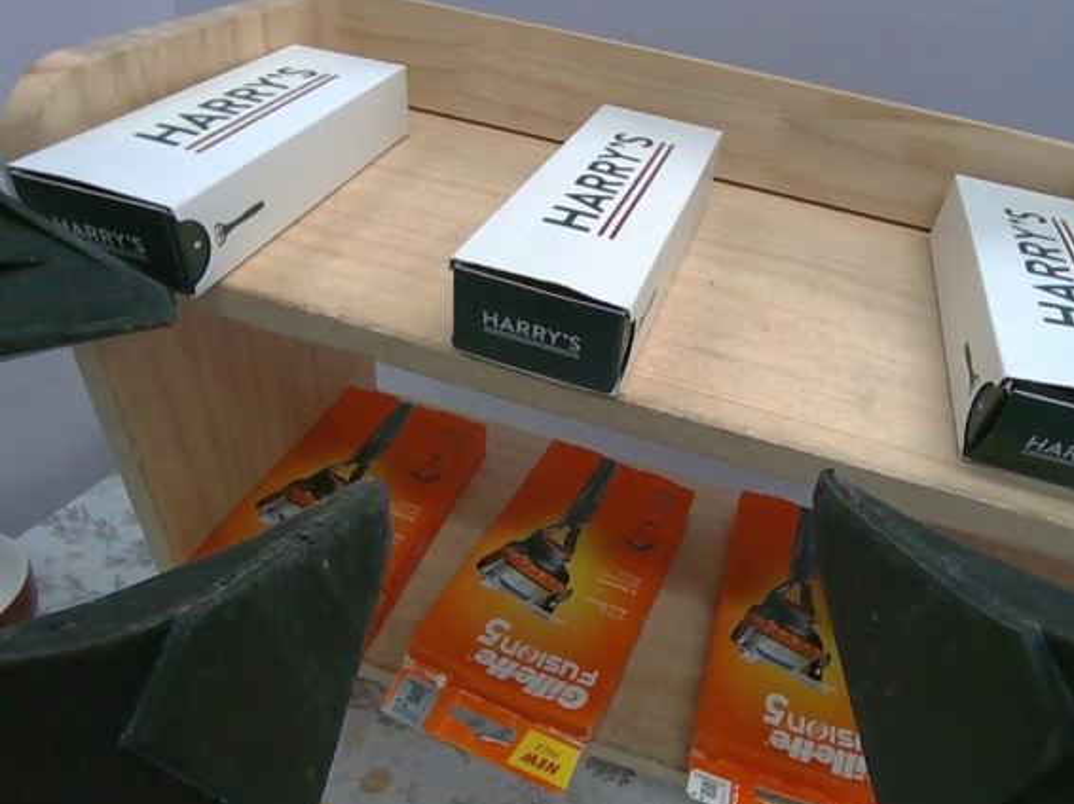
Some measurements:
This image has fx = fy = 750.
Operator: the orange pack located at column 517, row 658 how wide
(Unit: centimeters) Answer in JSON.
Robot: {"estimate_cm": 10.1}
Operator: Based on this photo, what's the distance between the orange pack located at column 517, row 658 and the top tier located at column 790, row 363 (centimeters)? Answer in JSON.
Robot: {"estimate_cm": 20.9}
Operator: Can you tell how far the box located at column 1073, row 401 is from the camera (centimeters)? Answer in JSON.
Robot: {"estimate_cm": 21.0}
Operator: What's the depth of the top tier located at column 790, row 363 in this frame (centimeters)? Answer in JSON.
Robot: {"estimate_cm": 26.2}
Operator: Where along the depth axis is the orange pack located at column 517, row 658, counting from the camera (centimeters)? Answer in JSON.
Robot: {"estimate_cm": 37.0}
